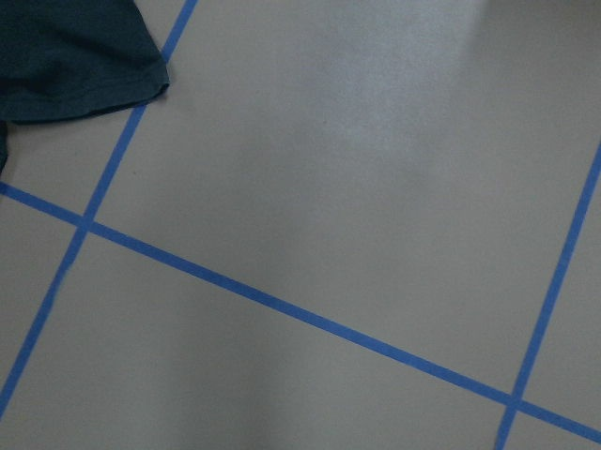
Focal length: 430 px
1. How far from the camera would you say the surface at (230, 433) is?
About 36.6 cm.
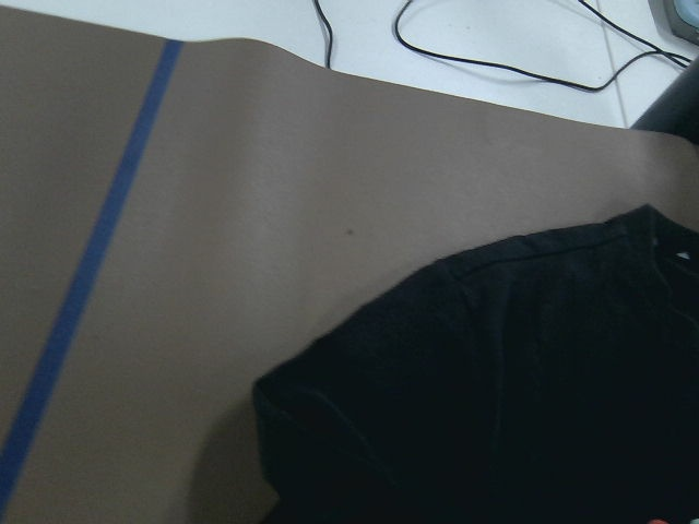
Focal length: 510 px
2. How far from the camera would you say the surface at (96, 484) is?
About 20.1 cm.
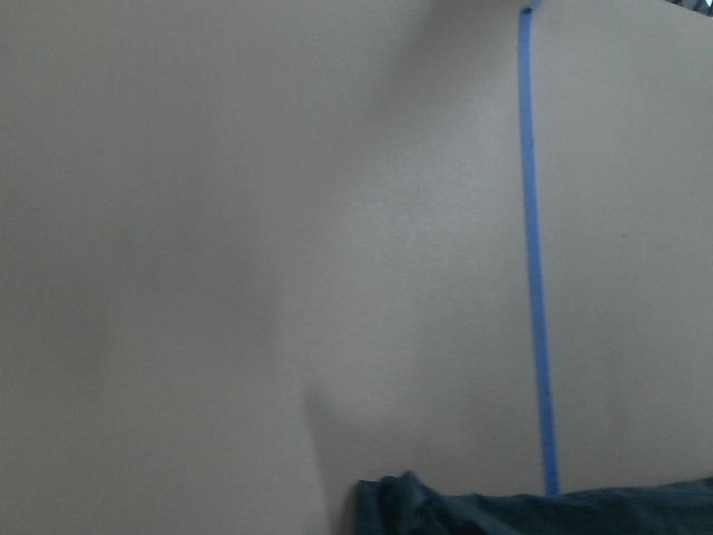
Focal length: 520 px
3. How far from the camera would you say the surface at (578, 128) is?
About 36.0 cm.
